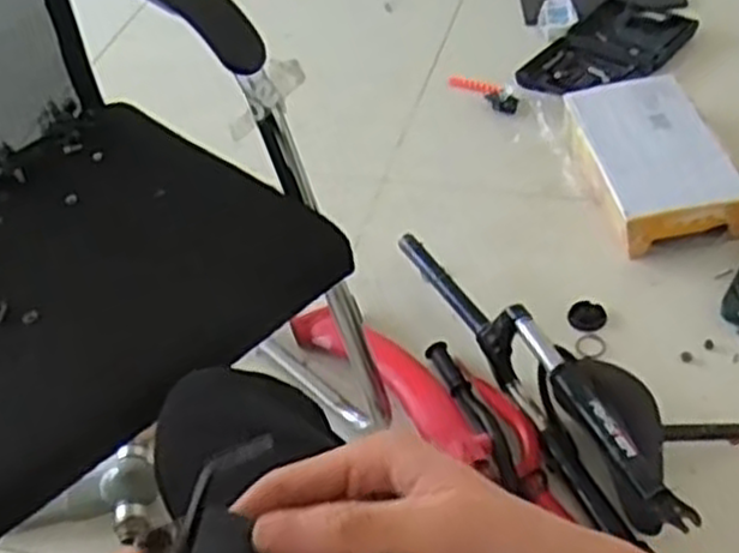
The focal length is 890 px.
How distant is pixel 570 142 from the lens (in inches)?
60.48

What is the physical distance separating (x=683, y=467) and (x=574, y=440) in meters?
0.134

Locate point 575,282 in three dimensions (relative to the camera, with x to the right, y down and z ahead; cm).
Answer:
(31.4, 0.9, 136.3)

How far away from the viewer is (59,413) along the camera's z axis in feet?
2.547

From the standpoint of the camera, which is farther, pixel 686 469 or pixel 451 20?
pixel 451 20

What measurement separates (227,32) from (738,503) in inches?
31.61

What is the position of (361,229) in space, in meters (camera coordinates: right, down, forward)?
(-0.013, -0.079, 1.497)

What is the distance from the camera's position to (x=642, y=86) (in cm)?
151.0

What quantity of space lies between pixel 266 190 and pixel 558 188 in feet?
2.482

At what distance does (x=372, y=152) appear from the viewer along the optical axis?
1618 mm

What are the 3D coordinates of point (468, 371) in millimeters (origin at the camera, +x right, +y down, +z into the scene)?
(137, 131, 1240)

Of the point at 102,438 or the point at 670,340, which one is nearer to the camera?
the point at 102,438

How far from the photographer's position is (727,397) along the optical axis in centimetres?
117.9

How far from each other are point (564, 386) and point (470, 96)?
753 mm

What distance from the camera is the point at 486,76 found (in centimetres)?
167.2

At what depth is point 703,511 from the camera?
107.0cm

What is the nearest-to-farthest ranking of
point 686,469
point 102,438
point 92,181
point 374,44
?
point 102,438 < point 92,181 < point 686,469 < point 374,44

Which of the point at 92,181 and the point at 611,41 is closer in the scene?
the point at 92,181

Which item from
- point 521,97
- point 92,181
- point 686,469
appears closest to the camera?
point 92,181

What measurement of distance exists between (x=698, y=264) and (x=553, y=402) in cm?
35.6

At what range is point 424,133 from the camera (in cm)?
163.4

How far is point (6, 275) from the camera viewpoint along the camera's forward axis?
0.857 meters

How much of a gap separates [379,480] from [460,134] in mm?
1358
